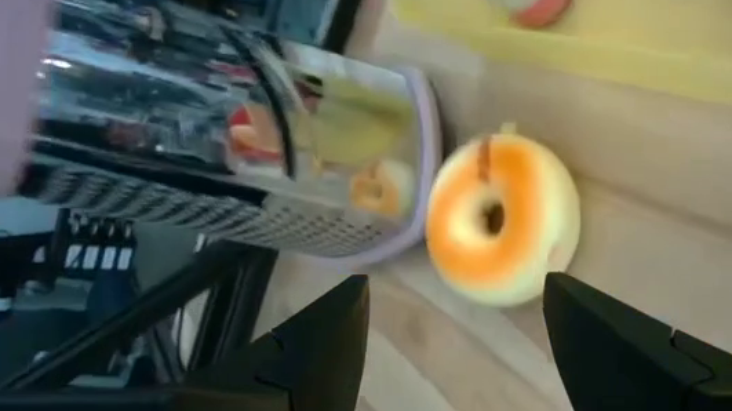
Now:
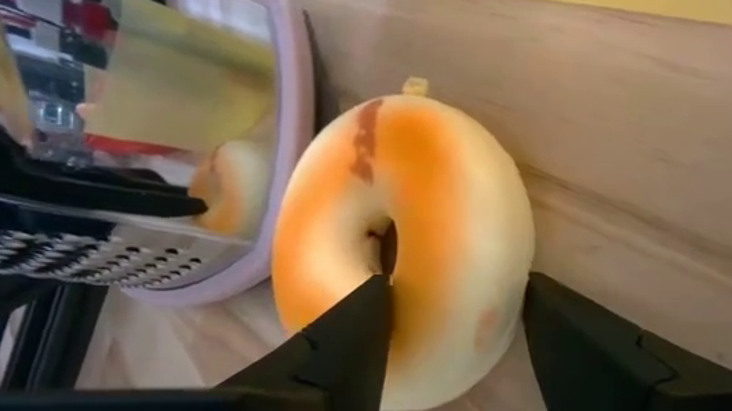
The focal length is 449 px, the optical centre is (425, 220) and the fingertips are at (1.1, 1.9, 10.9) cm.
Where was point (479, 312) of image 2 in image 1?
[554, 248]
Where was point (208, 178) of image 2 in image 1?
[369, 182]
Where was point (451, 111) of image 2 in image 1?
[532, 143]
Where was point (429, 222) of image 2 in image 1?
[525, 203]
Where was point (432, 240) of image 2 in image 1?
[527, 212]
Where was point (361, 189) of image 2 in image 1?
[482, 188]
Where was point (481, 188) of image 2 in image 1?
[552, 185]
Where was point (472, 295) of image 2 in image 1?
[546, 238]
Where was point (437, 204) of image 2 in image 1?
[529, 194]
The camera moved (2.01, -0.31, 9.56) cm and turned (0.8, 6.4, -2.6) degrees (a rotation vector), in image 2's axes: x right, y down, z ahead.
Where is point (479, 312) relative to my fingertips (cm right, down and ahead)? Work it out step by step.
Same point in image 1: (554, 248)
Lens distortion: small
Without the rotation = (554, 248) rotated by (-0.8, -6.4, 2.6) degrees = (500, 258)
Parallax in y = 258 − 312 = -54 px
Pixels from centre = 258 − 220 = 38 px
Depth = (focal length × move down − pixels from centre × move ahead) / parallax = (449 × (-0.31) − 38 × 9.56) / (-54) = (-139.19 − 363.28) / (-54) = -502.47 / (-54) = 9.3 cm
Right of the camera = (x − centre x) × depth / focal length = (479 − 425) × 9.3 / 449 = 1.1 cm
Down from the camera = (y − centre y) × depth / focal length = (312 − 220) × 9.3 / 449 = 1.9 cm
Offset = (right, down, depth) − fingertips = (1.1, 1.9, 9.3) − (1.1, 1.9, 10.9) = (0.0, 0.0, -1.6) cm
If I closed now, would that point be between the fingertips? yes
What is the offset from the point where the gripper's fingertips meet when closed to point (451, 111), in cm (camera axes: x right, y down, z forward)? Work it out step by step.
Same point in image 1: (532, 143)
Lens distortion: small
Without the rotation = (532, 143) rotated by (-0.8, -6.4, 2.6) degrees = (483, 155)
Parallax in y = 155 − 111 = 44 px
Pixels from centre = 155 − 220 = -65 px
Depth = (focal length × move down − pixels from centre × move ahead) / parallax = (449 × (-0.31) − (-65) × 9.56) / 44 = (-139.19 − (-621.4)) / 44 = 482.21 / 44 = 11.0 cm
Right of the camera = (x − centre x) × depth / focal length = (451 − 425) × 11.0 / 449 = 0.6 cm
Down from the camera = (y − centre y) × depth / focal length = (111 − 220) × 11.0 / 449 = -2.7 cm
Offset = (right, down, depth) − fingertips = (0.6, -2.7, 11.0) − (1.1, 1.9, 10.9) = (-0.5, -4.6, 0.1) cm
If I closed now, would that point be between the fingertips? no
